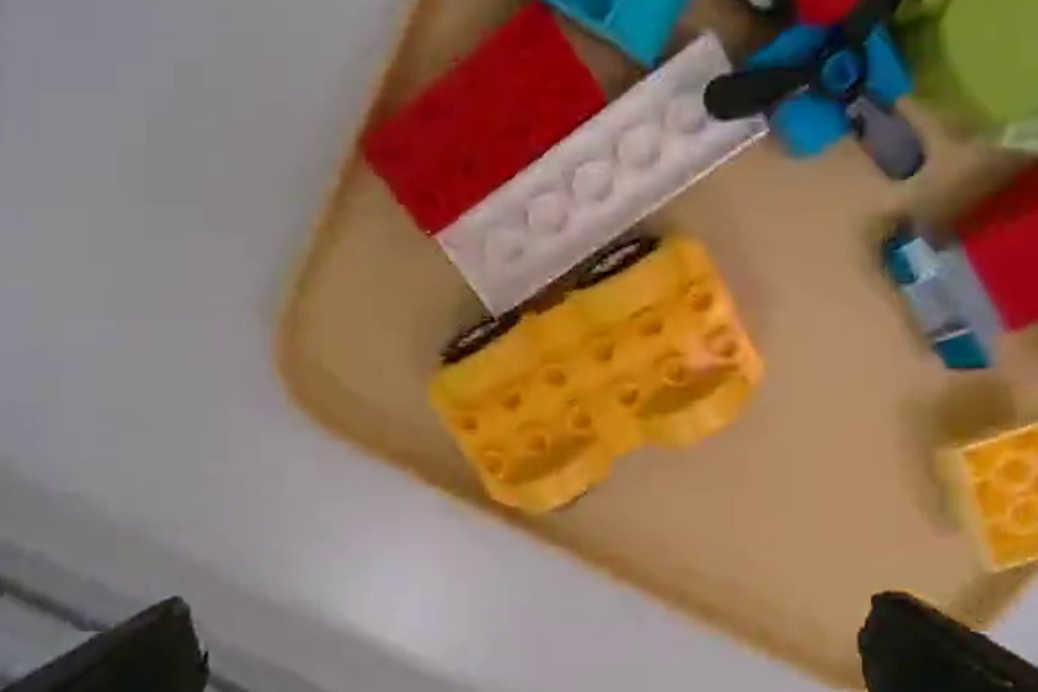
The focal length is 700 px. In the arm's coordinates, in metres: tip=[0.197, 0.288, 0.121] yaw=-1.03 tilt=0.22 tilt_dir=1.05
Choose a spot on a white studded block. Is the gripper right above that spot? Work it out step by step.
White studded block: at (651, 143)
Going straight down, the gripper lands at: (576, 384)
Offset right in the picture ≈ 0.021 m
Offset up in the picture ≈ 0.072 m
Picture right, in the arm's axes = (cos(yaw), sin(yaw)) = (cos(-1.03), sin(-1.03)) = (0.515, -0.857)
Picture up, in the arm's axes = (-sin(yaw), cos(yaw)) = (0.857, 0.515)
Move = offset right × picture right + offset up × picture up = 0.021 × (0.515, -0.857) + 0.072 × (0.857, 0.515) = (0.073, 0.019) m
New position = tip + move = (0.197, 0.288) + (0.073, 0.019) = (0.270, 0.307) m
Distance to move = √(0.073² + 0.019²) = 0.075 m
Lined up (within 0.02 m)? 0.075 ≥ 0.02, so no
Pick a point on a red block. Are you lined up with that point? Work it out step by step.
Red block: at (521, 91)
Going straight down, the gripper lands at: (576, 384)
Offset right in the picture ≈ -0.016 m
Offset up in the picture ≈ 0.086 m
Picture right, in the arm's axes = (cos(yaw), sin(yaw)) = (cos(-1.03), sin(-1.03)) = (0.515, -0.857)
Picture up, in the arm's axes = (-sin(yaw), cos(yaw)) = (0.857, 0.515)
Move = offset right × picture right + offset up × picture up = -0.016 × (0.515, -0.857) + 0.086 × (0.857, 0.515) = (0.065, 0.058) m
New position = tip + move = (0.197, 0.288) + (0.065, 0.058) = (0.262, 0.346) m
Distance to move = √(0.065² + 0.058²) = 0.087 m
Lined up (within 0.02 m)? 0.087 ≥ 0.02, so no
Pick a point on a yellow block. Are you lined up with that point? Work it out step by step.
Yellow block: at (1015, 490)
Going straight down, the gripper lands at: (576, 384)
Offset right in the picture ≈ 0.143 m
Offset up in the picture ≈ -0.034 m
Picture right, in the arm's axes = (cos(yaw), sin(yaw)) = (cos(-1.03), sin(-1.03)) = (0.515, -0.857)
Picture up, in the arm's axes = (-sin(yaw), cos(yaw)) = (0.857, 0.515)
Move = offset right × picture right + offset up × picture up = 0.143 × (0.515, -0.857) + (-0.034) × (0.857, 0.515) = (0.045, -0.140) m
New position = tip + move = (0.197, 0.288) + (0.045, -0.140) = (0.242, 0.148) m
Distance to move = √(0.045² + (-0.140)²) = 0.147 m
Lined up (within 0.02 m)? 0.147 ≥ 0.02, so no
